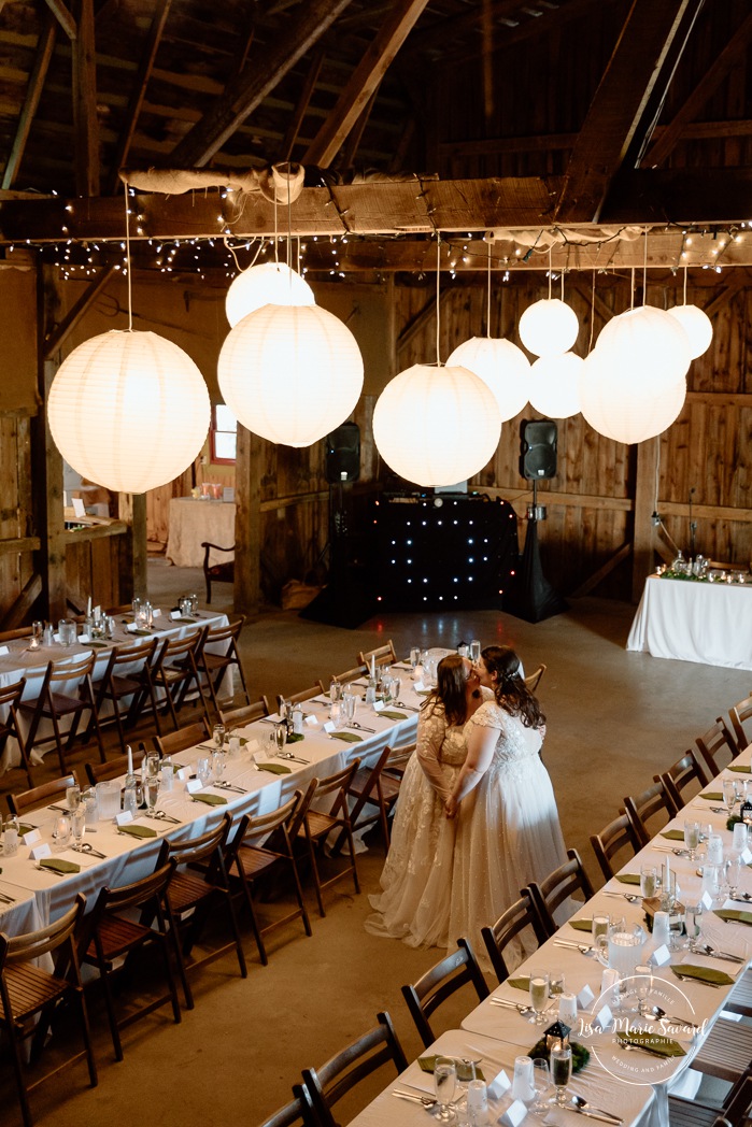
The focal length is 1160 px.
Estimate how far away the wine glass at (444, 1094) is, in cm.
339.3
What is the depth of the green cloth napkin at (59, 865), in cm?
514.5
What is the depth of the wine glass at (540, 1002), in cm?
390.8
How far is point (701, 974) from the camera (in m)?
4.141
